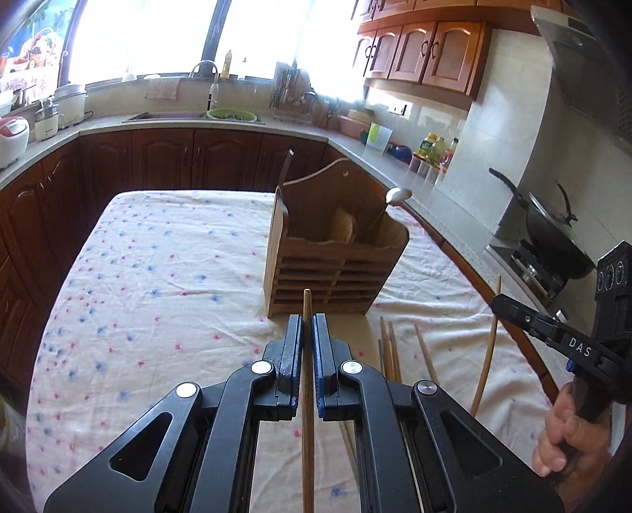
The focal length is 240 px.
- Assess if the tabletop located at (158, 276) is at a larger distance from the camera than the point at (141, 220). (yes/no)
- no
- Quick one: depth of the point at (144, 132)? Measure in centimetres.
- about 91.0 cm
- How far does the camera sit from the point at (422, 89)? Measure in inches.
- about 38.1 in
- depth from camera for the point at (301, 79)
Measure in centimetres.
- about 126.4 cm
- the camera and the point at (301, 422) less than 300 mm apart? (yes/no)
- yes
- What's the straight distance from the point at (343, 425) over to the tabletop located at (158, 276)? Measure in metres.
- about 0.293 m
